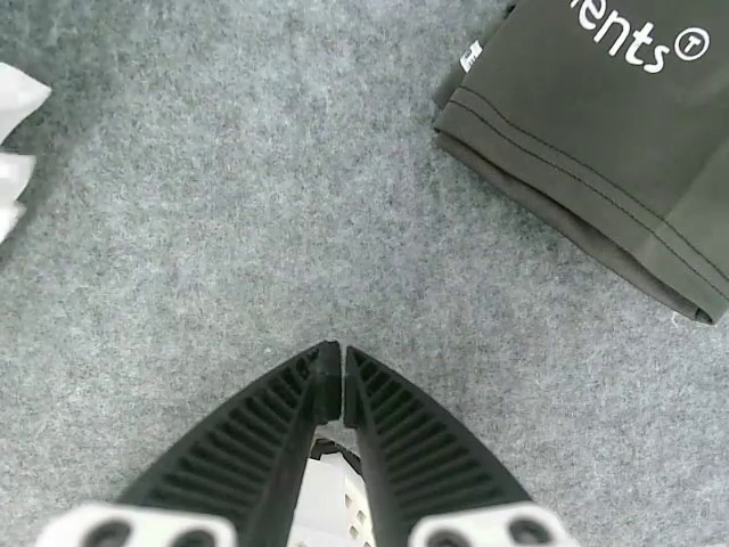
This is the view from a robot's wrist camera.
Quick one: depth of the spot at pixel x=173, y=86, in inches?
8.4 in
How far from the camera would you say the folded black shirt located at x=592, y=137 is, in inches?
7.9 in
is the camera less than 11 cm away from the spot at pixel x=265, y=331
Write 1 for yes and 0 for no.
0
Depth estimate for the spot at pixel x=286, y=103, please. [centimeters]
21.5 cm
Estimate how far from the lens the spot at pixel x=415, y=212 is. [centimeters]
22.7 cm
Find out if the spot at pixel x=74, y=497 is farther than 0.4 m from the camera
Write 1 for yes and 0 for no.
0
